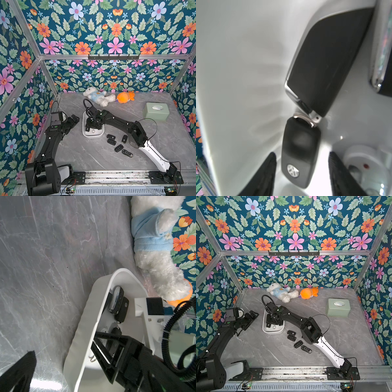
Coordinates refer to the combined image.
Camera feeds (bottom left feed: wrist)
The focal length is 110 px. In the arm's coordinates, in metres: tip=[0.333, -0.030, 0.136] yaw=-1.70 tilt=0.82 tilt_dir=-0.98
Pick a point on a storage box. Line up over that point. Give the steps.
Storage box: pixel (87, 316)
Going straight down, the gripper lands at: (46, 328)
Offset right in the picture ≈ 0.064 m
Offset up in the picture ≈ 0.016 m
Picture right, in the arm's axes = (cos(yaw), sin(yaw)) = (cos(-1.70), sin(-1.70)) = (-0.129, -0.992)
Picture up, in the arm's axes = (-sin(yaw), cos(yaw)) = (0.992, -0.129)
Move = offset right * picture right + offset up * picture up = 0.064 * (-0.129, -0.992) + 0.016 * (0.992, -0.129) = (0.008, -0.066) m
New position = tip + move = (0.333, -0.030) + (0.008, -0.066) = (0.341, -0.096) m
Length of the move = sqrt(0.008^2 + (-0.066)^2) = 0.066 m
Already lined up (within 0.02 m)? 0.066 >= 0.02, so no
